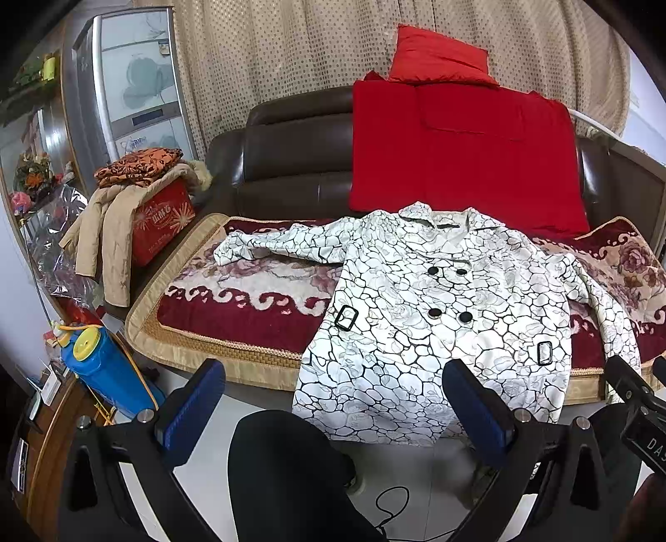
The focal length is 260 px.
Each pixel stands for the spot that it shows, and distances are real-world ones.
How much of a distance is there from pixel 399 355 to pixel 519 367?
0.209 m

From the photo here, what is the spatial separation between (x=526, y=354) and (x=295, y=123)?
39.86 inches

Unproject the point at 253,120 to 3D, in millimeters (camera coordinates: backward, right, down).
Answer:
(-893, -349, -710)

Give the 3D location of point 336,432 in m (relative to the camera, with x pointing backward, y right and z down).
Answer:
(-0.437, 0.003, 0.285)

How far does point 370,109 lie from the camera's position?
744 mm

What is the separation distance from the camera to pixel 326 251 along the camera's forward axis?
1.770ft

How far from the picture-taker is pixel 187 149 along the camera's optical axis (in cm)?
105.5

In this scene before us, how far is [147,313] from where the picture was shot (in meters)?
0.569

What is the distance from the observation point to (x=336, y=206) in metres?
0.813

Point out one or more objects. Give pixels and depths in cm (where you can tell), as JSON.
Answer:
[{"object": "blue jug", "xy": [104, 375]}, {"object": "dark-trousered knee", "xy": [287, 471]}, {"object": "white coat", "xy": [437, 317], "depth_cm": 39.3}, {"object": "brown sofa", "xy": [291, 167], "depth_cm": 87.1}]

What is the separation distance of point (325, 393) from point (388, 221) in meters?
0.417

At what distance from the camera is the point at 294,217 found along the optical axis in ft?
2.826

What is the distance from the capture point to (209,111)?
39.08 inches

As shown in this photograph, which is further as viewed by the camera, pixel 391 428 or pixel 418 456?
pixel 418 456

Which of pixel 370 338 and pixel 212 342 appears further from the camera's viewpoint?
pixel 212 342

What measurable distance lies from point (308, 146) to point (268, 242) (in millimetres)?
487

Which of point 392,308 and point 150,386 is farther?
point 150,386

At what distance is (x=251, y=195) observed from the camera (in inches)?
35.80
